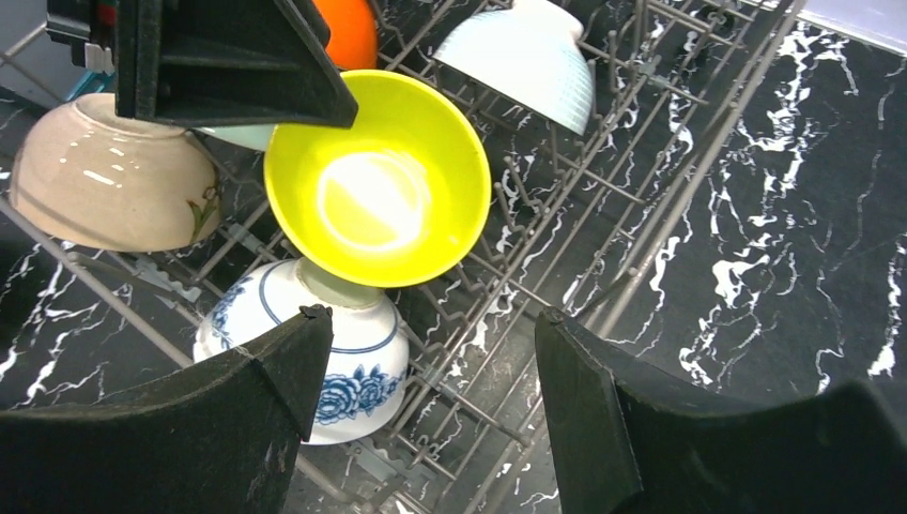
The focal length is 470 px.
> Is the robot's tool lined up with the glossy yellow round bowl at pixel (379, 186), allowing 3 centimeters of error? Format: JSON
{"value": false}
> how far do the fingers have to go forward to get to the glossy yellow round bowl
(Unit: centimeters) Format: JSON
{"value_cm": 11.8}
